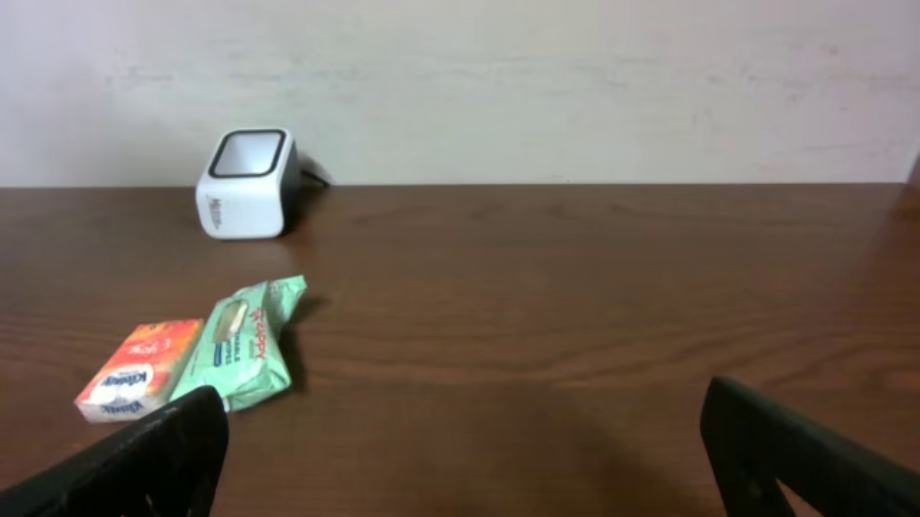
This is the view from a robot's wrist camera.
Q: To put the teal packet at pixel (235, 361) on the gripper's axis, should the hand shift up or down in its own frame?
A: Move the gripper down.
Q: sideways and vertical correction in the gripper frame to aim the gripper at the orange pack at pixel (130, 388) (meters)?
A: The gripper should go 0.199 meters to the left and 0.118 meters down.
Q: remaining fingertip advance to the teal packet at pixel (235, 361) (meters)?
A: 0.165 meters.
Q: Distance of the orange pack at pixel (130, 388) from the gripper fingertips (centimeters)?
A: Roughly 27.5 centimeters.
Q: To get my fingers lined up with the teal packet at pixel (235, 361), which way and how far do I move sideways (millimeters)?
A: Around 139 millimeters to the left.
